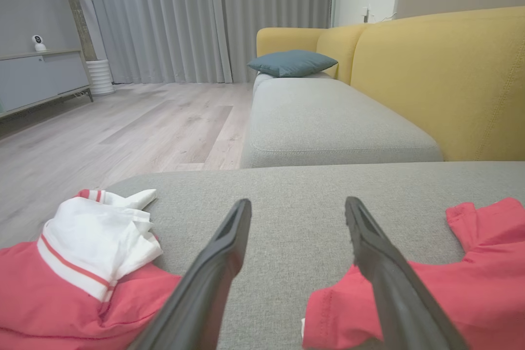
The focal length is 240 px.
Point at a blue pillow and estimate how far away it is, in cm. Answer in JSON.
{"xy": [291, 63], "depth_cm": 156.9}
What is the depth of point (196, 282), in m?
0.065
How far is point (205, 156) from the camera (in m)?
1.337
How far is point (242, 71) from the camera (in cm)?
346.9
